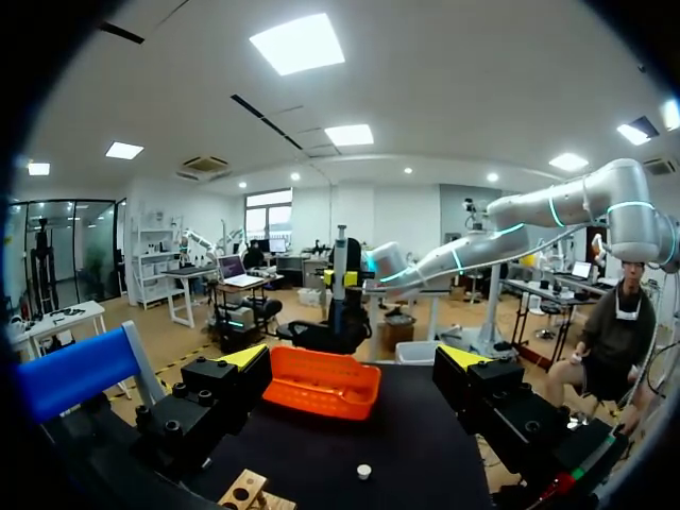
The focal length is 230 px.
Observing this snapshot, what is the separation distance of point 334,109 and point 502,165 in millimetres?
3051

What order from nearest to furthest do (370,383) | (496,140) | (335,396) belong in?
(335,396) → (370,383) → (496,140)

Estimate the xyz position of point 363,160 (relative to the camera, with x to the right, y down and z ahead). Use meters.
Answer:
(0.221, -1.834, 3.642)

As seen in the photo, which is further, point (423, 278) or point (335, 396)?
point (423, 278)

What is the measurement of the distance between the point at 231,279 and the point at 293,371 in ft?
5.53

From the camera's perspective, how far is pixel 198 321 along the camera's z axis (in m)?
2.67

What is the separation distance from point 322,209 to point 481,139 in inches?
155.40

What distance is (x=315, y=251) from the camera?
446.8 centimetres

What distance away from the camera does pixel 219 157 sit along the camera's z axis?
3033 millimetres

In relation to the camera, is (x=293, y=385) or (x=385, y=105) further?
(x=385, y=105)

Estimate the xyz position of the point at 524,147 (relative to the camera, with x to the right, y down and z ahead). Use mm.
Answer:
(2584, -1776, 2267)

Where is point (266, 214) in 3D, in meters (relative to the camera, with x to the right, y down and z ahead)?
(-2.357, -1.435, 5.829)

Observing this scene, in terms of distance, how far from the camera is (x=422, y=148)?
10.315 ft

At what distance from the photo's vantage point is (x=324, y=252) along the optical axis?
4.74 meters

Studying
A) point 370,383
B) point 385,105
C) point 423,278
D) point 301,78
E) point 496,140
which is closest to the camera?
point 370,383

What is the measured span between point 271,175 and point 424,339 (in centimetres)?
416.1

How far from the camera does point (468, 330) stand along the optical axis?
7.452ft

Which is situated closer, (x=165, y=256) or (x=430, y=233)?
(x=165, y=256)

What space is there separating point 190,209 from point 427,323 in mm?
5327

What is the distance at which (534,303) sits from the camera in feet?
9.98

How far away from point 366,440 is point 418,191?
5346mm

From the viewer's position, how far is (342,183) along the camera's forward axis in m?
5.21

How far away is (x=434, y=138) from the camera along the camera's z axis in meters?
2.74
